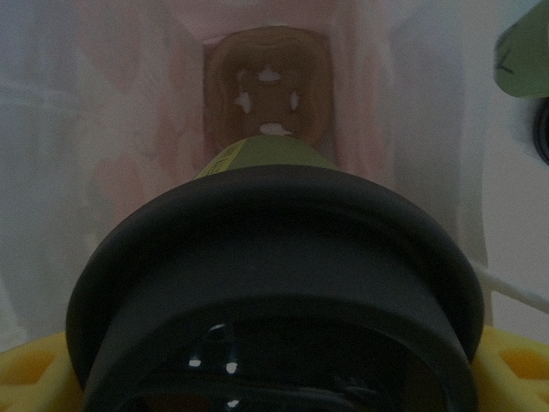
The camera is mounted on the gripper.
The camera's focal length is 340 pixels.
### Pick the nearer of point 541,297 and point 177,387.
point 177,387

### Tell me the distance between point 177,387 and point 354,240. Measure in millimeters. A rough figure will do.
41

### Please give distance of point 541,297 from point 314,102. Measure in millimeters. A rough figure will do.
306

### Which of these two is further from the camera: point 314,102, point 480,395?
point 314,102

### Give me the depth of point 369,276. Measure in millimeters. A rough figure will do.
50

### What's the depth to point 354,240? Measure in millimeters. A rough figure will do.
56

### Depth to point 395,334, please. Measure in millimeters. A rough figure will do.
48

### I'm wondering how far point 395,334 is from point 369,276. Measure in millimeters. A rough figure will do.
9

